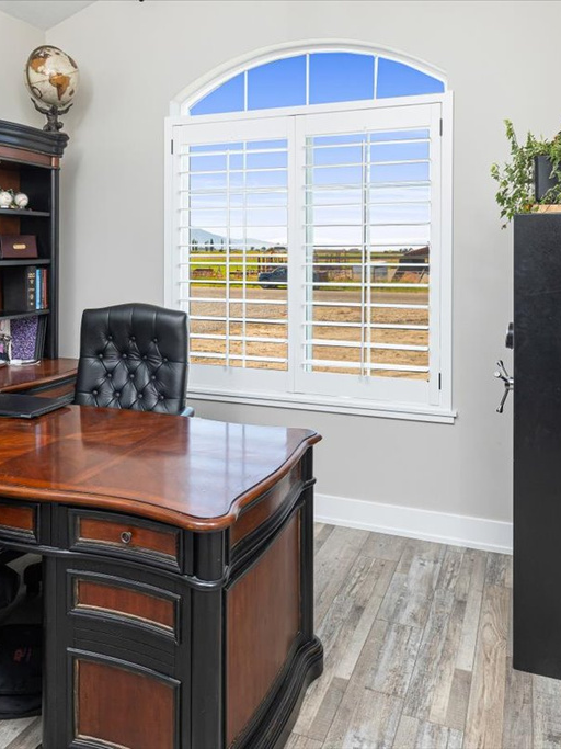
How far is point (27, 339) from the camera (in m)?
4.430
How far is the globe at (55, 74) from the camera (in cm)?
419.1
